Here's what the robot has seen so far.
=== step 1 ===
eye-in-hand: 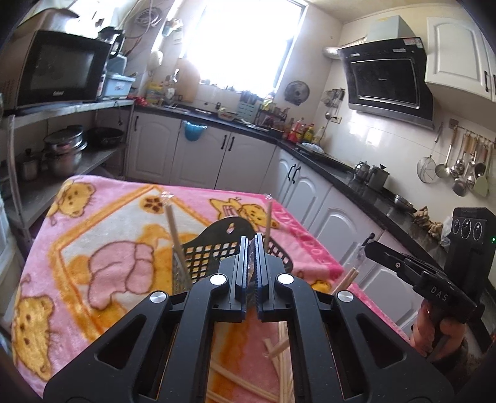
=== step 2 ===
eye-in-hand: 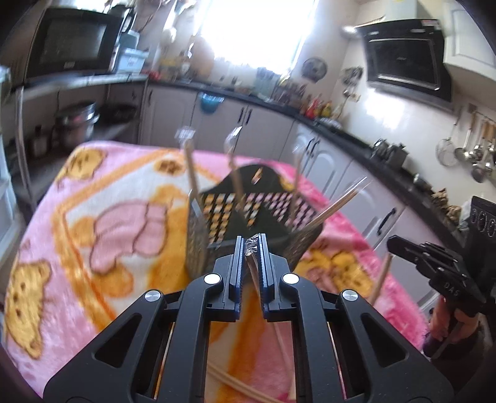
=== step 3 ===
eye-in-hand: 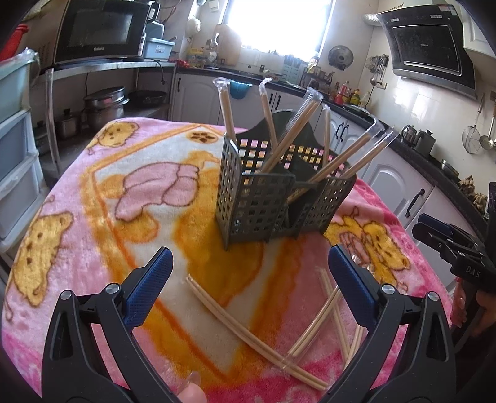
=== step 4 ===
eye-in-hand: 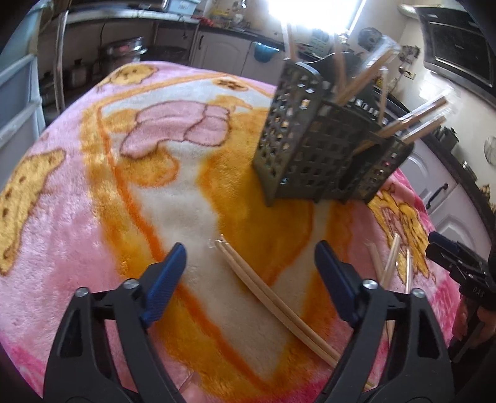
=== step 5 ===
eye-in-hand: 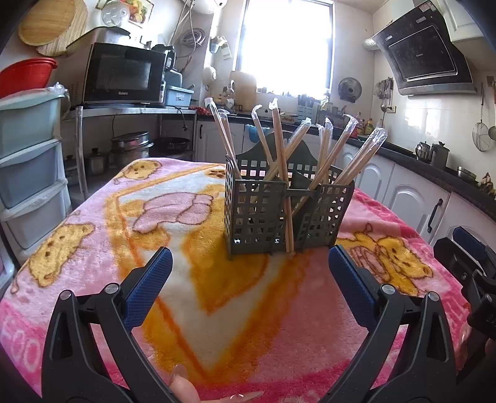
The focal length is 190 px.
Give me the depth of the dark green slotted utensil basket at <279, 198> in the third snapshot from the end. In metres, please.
0.21 m
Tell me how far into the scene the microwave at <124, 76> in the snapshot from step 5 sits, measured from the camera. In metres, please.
0.55 m
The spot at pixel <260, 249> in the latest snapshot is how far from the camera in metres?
0.25 m
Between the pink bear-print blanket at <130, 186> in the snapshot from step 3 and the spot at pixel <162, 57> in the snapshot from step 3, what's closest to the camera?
the pink bear-print blanket at <130, 186> in the snapshot from step 3
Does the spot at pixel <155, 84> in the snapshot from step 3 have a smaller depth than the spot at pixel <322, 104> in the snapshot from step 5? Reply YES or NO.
YES
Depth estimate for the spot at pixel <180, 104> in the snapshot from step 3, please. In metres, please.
1.39 m
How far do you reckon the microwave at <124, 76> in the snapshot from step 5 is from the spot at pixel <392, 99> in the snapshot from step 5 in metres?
2.14 m
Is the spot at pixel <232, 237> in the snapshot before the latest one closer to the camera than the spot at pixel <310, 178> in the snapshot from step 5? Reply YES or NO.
YES
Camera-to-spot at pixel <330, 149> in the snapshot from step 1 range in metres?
1.73 m
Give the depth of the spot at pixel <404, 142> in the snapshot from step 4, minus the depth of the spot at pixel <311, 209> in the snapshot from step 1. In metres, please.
-0.88 m
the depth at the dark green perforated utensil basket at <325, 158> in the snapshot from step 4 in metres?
0.16 m
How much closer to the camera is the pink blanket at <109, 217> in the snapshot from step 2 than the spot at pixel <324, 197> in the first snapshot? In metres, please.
0.67 m
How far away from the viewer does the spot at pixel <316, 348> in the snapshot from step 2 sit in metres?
0.04 m
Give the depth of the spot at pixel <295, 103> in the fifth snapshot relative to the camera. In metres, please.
1.88 m
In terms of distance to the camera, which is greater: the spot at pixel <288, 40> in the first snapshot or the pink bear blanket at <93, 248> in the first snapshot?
the spot at pixel <288, 40> in the first snapshot
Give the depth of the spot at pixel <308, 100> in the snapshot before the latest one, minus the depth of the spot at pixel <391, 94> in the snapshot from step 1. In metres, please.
-0.78 m
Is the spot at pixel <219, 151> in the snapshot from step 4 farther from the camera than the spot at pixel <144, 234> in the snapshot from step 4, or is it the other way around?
the spot at pixel <219, 151> in the snapshot from step 4
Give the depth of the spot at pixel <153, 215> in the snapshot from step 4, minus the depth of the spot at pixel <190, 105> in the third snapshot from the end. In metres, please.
-1.27 m
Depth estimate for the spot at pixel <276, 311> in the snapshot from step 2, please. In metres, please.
0.07 m
